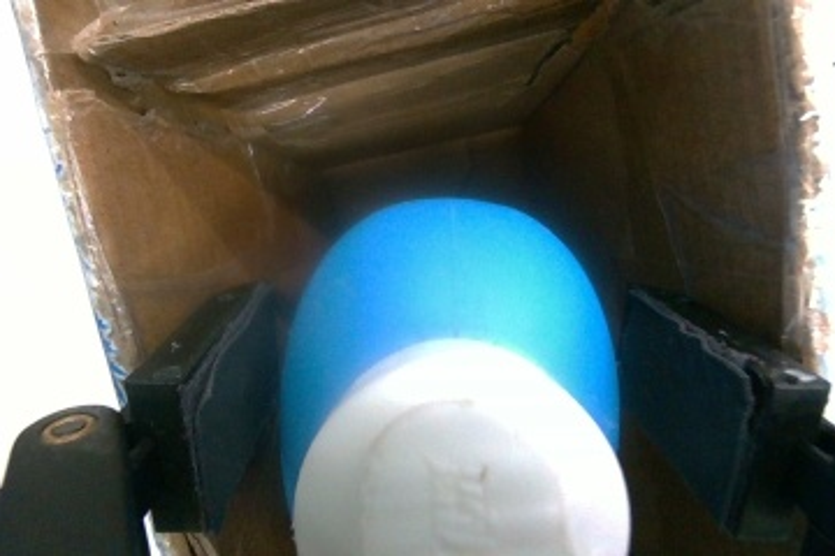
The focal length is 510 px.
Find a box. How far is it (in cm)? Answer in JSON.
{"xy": [253, 119], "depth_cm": 13.2}
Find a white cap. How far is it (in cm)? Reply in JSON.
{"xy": [462, 464], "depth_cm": 5.2}
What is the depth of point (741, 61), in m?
0.073
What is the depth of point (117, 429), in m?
0.062
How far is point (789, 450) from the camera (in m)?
0.062
